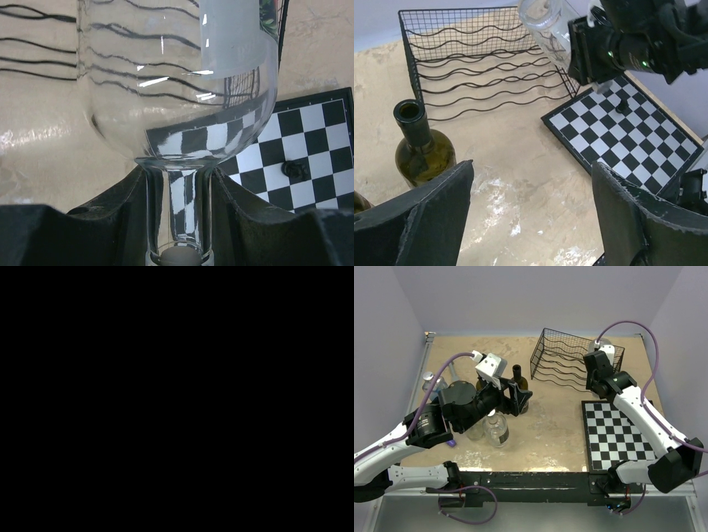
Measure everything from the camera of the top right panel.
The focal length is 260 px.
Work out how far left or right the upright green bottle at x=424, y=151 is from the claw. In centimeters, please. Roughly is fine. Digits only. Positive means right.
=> -14
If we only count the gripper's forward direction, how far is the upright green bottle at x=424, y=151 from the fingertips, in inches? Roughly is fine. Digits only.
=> 4
